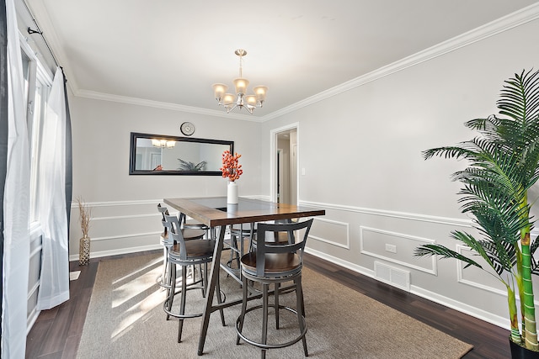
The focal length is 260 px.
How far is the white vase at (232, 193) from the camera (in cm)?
249.4
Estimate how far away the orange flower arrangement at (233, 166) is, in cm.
245.7
